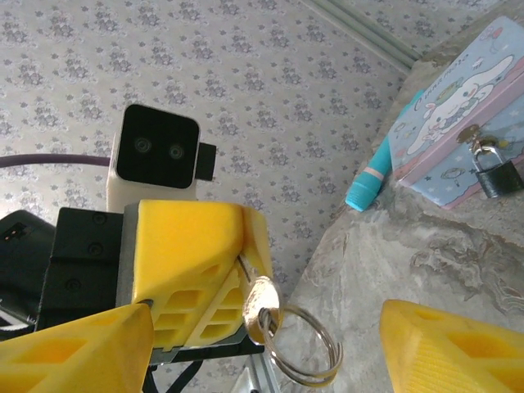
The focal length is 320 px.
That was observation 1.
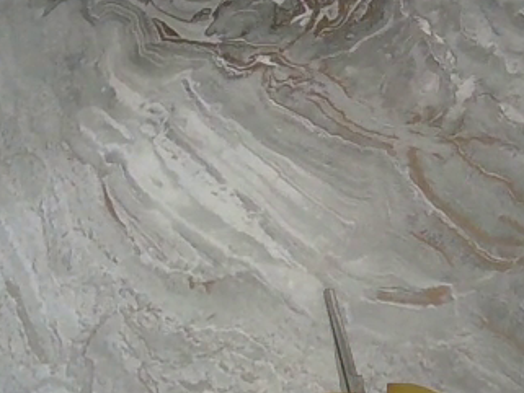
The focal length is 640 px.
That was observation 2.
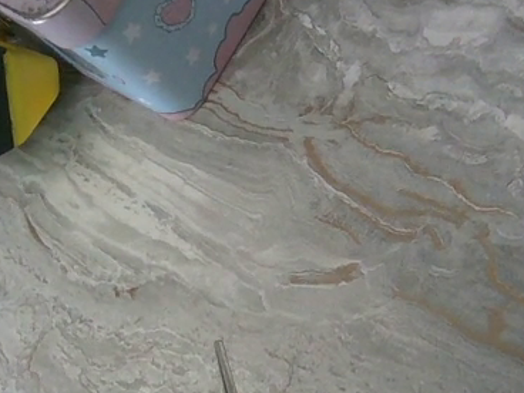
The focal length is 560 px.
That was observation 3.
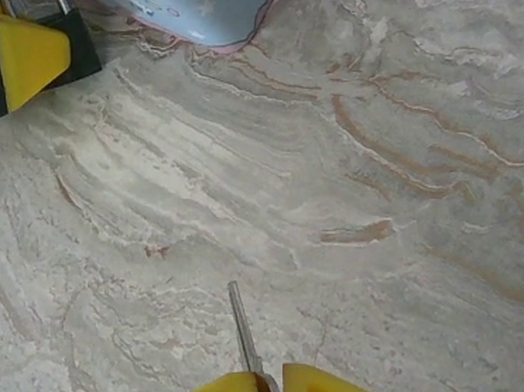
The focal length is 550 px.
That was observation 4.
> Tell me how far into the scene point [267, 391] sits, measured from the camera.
Approximately 8.3 centimetres
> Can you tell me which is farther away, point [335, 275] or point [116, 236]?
Point [116, 236]
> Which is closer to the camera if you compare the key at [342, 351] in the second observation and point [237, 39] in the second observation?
The key at [342, 351] in the second observation
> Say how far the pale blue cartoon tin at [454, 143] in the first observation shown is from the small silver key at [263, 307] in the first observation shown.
Approximately 31.6 centimetres
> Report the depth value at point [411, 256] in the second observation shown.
Approximately 19.9 centimetres
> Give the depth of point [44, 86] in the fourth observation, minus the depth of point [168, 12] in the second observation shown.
-4.6 centimetres
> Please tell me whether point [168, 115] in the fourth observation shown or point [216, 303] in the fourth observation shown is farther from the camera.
Point [168, 115] in the fourth observation shown
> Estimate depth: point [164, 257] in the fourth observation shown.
Approximately 21.3 centimetres
